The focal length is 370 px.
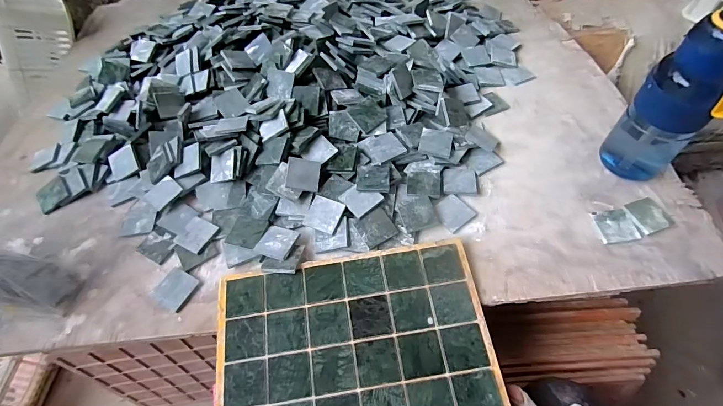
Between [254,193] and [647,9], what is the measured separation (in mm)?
973

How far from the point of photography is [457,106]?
0.62 meters

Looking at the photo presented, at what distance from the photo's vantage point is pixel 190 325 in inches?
18.81

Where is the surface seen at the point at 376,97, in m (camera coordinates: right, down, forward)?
(0.026, -0.180, 0.628)

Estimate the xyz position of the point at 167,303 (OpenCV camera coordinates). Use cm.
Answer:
(-25.5, 13.2, 48.4)

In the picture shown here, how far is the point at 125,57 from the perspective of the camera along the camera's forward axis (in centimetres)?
73.6

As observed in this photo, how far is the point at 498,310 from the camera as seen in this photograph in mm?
546

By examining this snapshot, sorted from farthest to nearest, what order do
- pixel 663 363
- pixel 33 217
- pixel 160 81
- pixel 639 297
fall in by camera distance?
pixel 639 297 > pixel 663 363 > pixel 160 81 > pixel 33 217

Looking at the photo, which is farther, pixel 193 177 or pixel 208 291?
pixel 193 177

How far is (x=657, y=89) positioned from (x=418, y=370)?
440 millimetres

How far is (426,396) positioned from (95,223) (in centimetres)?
52.8

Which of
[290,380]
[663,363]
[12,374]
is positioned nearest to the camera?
[290,380]

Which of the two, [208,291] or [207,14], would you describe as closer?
[208,291]

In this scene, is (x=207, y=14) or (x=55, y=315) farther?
(x=207, y=14)

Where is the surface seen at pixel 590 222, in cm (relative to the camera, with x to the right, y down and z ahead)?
(31.3, 2.6, 50.4)

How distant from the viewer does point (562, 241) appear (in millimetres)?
496

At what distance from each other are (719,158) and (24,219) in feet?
4.90

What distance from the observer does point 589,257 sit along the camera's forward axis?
478mm

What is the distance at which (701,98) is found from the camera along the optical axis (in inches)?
16.12

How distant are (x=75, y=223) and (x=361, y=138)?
45.3 cm

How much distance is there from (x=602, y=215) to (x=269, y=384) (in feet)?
1.59

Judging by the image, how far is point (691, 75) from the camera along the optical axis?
0.40 m

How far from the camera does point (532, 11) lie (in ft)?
2.75
